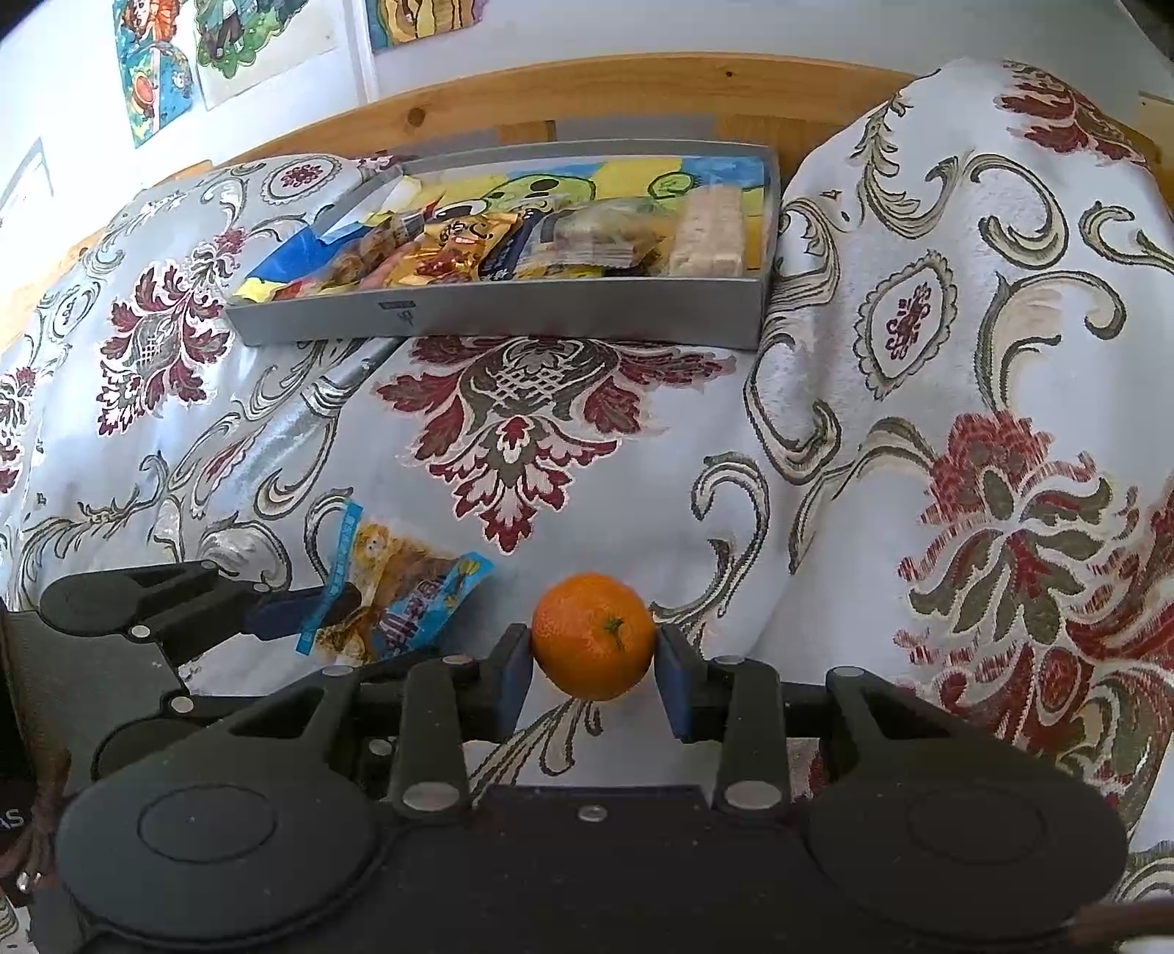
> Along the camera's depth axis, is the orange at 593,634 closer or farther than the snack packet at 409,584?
closer
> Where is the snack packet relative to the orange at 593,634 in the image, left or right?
left
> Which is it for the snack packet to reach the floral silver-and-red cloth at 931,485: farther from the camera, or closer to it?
closer
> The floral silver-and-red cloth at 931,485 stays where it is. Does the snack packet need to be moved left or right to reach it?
right
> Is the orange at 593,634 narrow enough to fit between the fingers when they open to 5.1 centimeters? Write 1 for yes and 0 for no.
1
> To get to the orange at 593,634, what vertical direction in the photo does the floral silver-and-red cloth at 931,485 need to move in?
down
